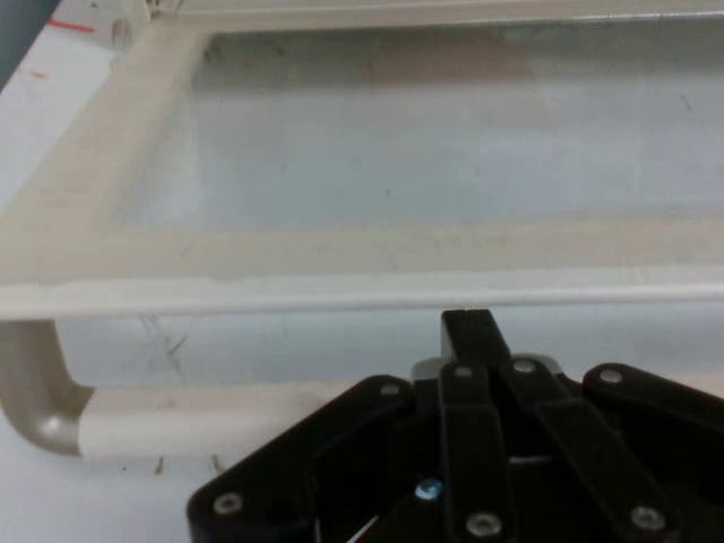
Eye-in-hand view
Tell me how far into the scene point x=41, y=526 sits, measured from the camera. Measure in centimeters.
about 30.6 centimeters

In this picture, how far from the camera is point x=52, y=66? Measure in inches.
about 17.0 inches

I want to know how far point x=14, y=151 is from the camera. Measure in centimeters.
about 39.6 centimeters

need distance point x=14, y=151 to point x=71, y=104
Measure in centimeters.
about 4.3 centimeters

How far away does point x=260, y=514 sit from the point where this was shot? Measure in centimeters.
about 10.3 centimeters

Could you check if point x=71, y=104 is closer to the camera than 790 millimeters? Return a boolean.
true

